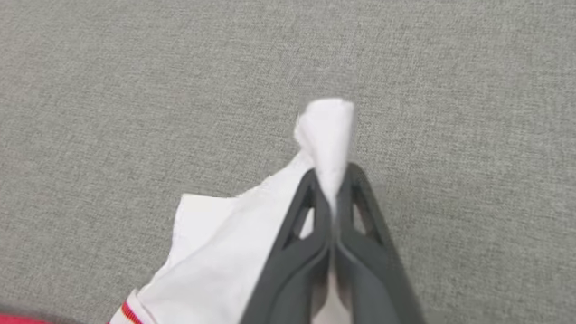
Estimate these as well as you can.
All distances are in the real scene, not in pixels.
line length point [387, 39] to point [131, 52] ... 16.6 cm
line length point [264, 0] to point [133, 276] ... 17.4 cm
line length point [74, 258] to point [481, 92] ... 21.3 cm
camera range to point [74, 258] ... 23.4 cm
